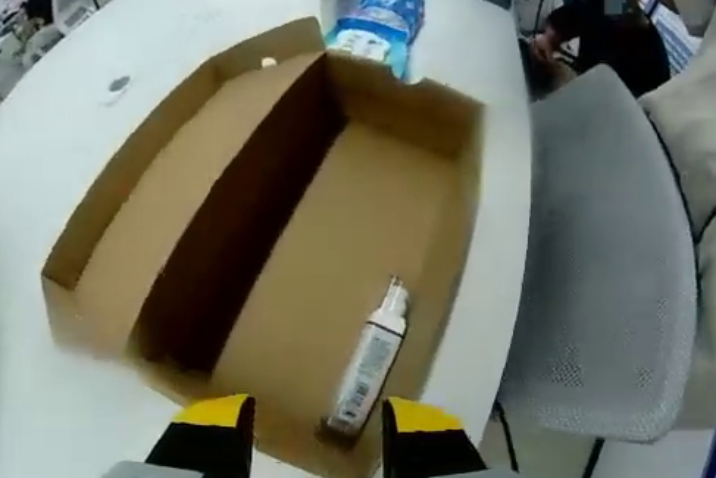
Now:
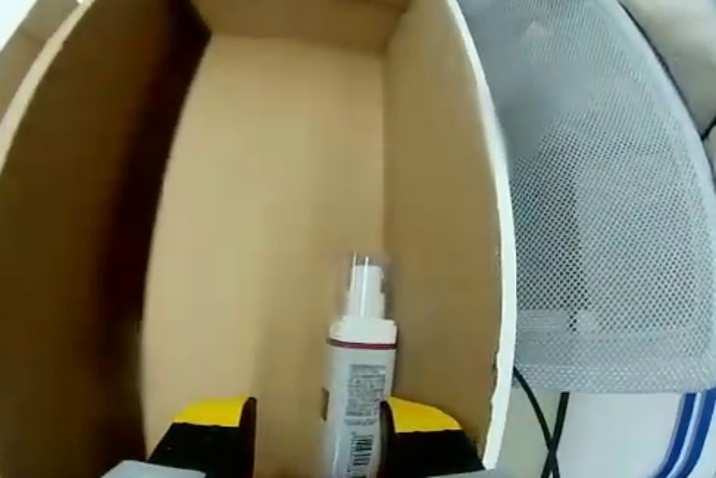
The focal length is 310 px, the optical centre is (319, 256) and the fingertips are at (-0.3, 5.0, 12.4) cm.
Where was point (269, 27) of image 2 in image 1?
[386, 126]
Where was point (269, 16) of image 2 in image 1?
[387, 119]
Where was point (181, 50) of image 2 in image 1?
[325, 127]
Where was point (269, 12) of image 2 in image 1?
[387, 116]
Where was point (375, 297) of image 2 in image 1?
[400, 305]
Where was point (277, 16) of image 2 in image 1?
[392, 120]
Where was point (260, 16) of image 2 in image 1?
[382, 118]
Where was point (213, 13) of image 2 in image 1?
[352, 107]
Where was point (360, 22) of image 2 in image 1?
[442, 137]
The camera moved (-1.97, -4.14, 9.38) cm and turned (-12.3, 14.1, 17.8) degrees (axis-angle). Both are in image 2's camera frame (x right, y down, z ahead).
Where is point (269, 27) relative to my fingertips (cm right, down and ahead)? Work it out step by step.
In image 1: (386, 126)
Lens distortion: too large to triangulate
Depth by eye: about 16.4 cm
Right of the camera: about -3.3 cm
Down from the camera: about -15.4 cm
From the fingertips = (right, down, depth) - fingertips = (-3.3, -15.4, 16.4) - (-0.3, 5.0, 12.4) = (-3.0, -20.4, 4.0) cm
Is that point where the fingertips would close? no
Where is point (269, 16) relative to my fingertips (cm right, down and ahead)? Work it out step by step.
In image 1: (387, 119)
Lens distortion: too large to triangulate
Depth by eye: about 15.4 cm
Right of the camera: about -3.2 cm
Down from the camera: about -15.5 cm
From the fingertips = (right, down, depth) - fingertips = (-3.2, -15.5, 15.4) - (-0.3, 5.0, 12.4) = (-2.9, -20.5, 3.0) cm
Is that point where the fingertips would close? no
